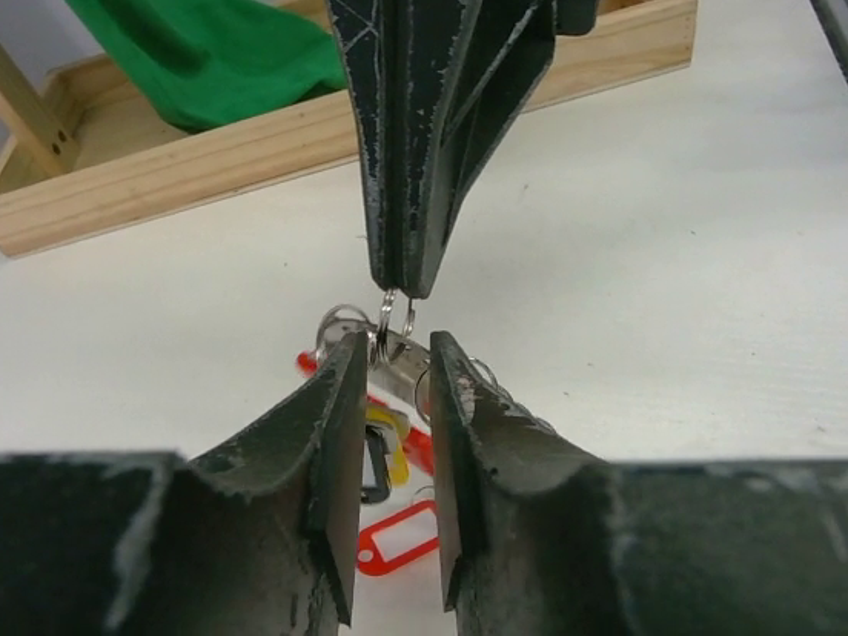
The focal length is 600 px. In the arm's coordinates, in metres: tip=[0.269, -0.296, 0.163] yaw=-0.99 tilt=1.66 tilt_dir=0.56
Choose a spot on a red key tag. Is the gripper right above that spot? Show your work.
Red key tag: at (384, 552)
Where the gripper would land: (396, 343)
Offset right in the picture ≈ -0.049 m
Offset up in the picture ≈ 0.004 m
Picture right, in the arm's axes = (cos(yaw), sin(yaw)) = (cos(-0.99), sin(-0.99)) = (0.549, -0.836)
Picture up, in the arm's axes = (-sin(yaw), cos(yaw)) = (0.836, 0.549)
Move = offset right · picture right + offset up · picture up = -0.049 · (0.549, -0.836) + 0.004 · (0.836, 0.549) = (-0.024, 0.043) m
Goal = tip + move = (0.269, -0.296) + (-0.024, 0.043) = (0.245, -0.253) m
Distance to move = √((-0.024)² + 0.043²) = 0.049 m
Lined up (within 0.02 m)? 0.049 ≥ 0.02, so no
